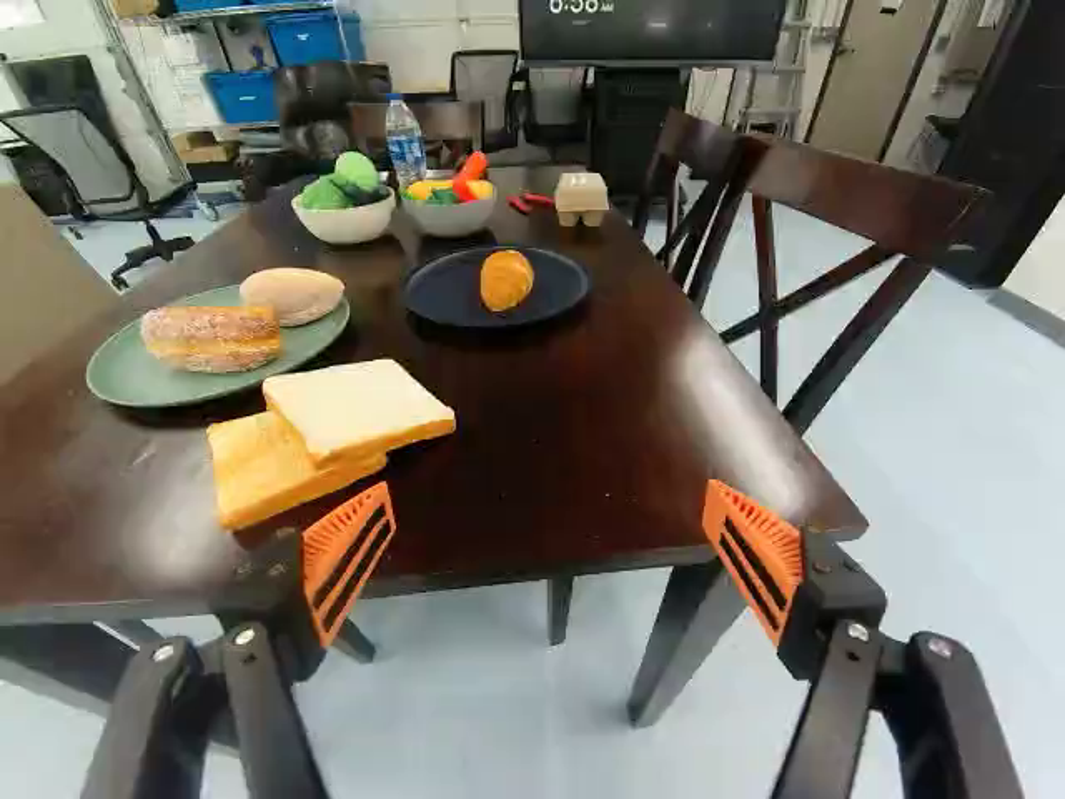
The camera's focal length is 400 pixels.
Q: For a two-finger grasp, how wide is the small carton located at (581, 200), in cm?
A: Just about 9.7 cm.
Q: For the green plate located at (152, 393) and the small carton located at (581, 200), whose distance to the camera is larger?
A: Probably the small carton.
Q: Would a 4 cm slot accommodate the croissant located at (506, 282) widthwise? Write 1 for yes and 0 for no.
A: 0
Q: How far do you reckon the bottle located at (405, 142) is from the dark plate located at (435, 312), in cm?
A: Straight line: 35.9 cm.
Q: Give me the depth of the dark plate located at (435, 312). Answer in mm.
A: The dark plate located at (435, 312) sits about 491 mm away.
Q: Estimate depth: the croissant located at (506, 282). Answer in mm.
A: It's 492 mm away.
